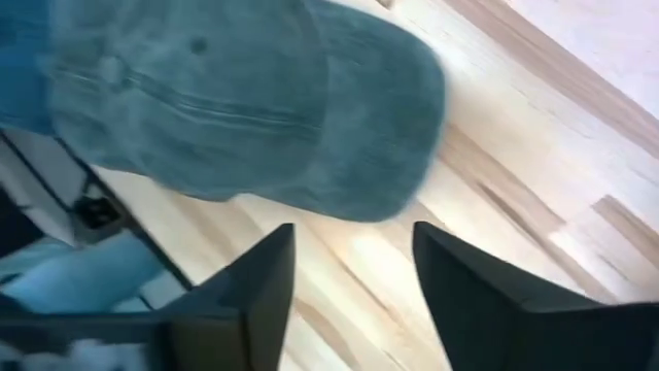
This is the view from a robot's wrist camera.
Q: Forward gap along the tool axis between gripper tips and the end hat located at (237, 98)?
A: 11 cm
Q: In the robot's wrist image, does the tool tip move up or down to aim at the end hat located at (237, 98)?
A: up
Q: How should I move, left or right, to get my gripper in line with the end hat located at (237, 98)?
A: left
